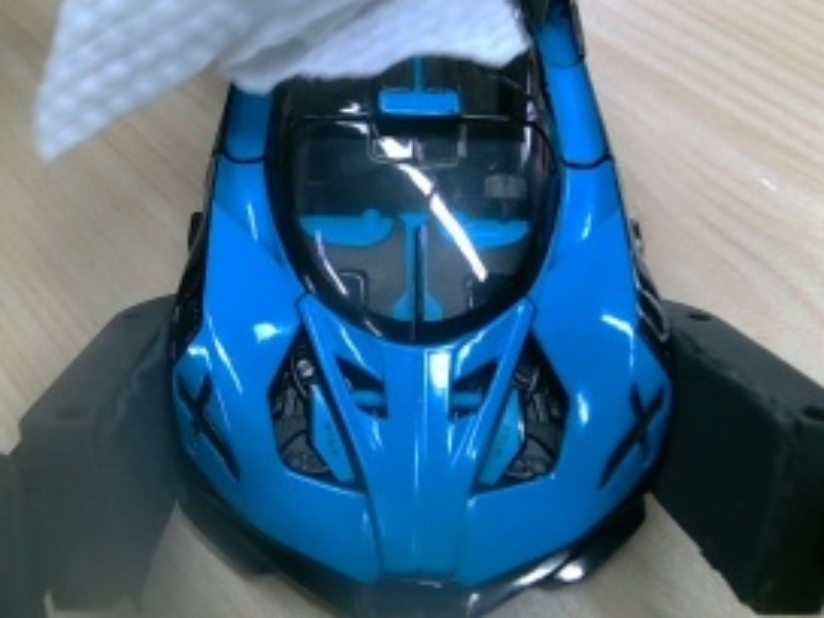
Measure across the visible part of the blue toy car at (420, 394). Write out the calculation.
Actual size ≈ 7.8 cm
Edge pixels: (341, 79), (475, 614)
Size in pixels = √((475 − 341)² + (614 − 79)²) = 552 px
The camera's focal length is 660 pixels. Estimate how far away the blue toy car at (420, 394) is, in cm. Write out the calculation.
Distance = focal length × actual size ÷ size in pixels = 660 × 7.8 ÷ 552 = 9.3 cm
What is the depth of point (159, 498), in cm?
7.7
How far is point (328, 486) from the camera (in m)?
0.08
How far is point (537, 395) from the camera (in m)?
0.09
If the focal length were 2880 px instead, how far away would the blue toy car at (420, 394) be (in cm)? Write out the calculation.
Distance = focal length × actual size ÷ size in pixels = 2880 × 7.8 ÷ 552 = 40.7 cm
